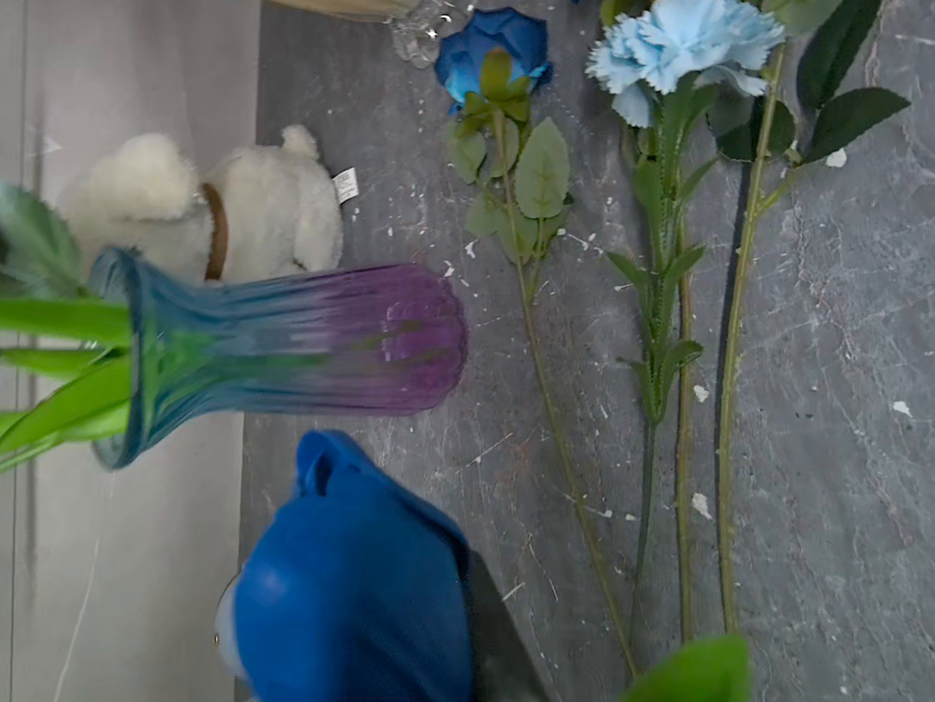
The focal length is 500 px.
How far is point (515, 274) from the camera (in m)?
0.332
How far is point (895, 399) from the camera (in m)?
0.199
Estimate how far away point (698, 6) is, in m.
0.193
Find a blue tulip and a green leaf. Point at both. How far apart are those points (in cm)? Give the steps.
Blue tulip: pixel (501, 28), depth ~ 27.8 cm
Green leaf: pixel (829, 56), depth ~ 20.2 cm
Difference in the image plane ~ 12.9 cm
Depth difference = 27.8 - 20.2 = 7.6 cm
Distance = sqrt(difference in the image plane**2 + depth difference**2) = sqrt(12.9**2 + 7.6**2) = 15.0 cm
